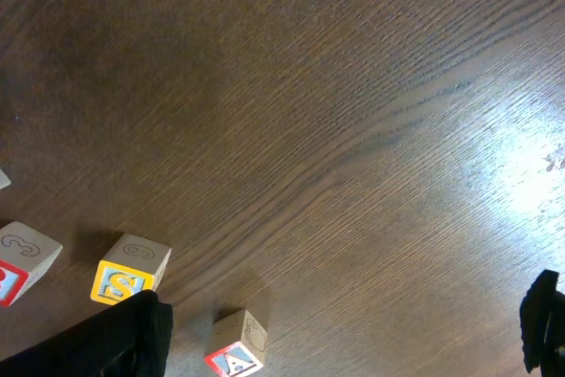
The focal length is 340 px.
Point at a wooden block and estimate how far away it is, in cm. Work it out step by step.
Location: (234, 350)
Edge pixels: (209, 340), (265, 346)
Size in the image = √((265 − 209)² + (346 − 340)²) = 56 px
True size ≈ 3.9 cm
Depth = focal length × true size ÷ size in the image = 340 × 3.9 ÷ 56 = 23.7 cm
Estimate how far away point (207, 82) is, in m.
0.187
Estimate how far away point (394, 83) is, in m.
0.197
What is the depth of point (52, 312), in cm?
23.3
